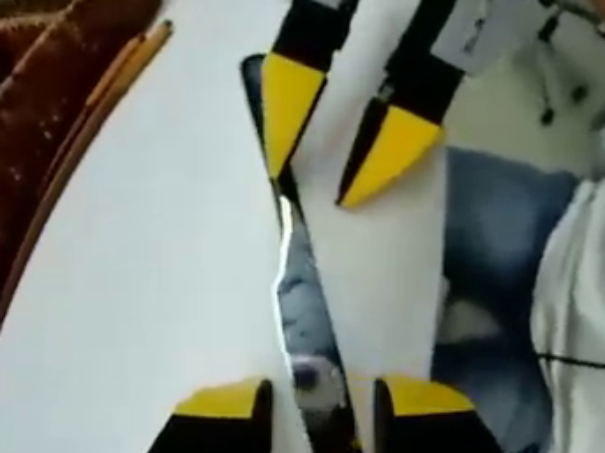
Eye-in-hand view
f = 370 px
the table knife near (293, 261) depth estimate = 144 mm
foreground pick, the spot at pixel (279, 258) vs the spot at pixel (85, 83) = The spot at pixel (279, 258)
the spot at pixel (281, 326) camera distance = 134 mm
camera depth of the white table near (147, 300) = 136 mm
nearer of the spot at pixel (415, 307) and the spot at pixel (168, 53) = The spot at pixel (415, 307)
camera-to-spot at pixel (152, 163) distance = 161 mm
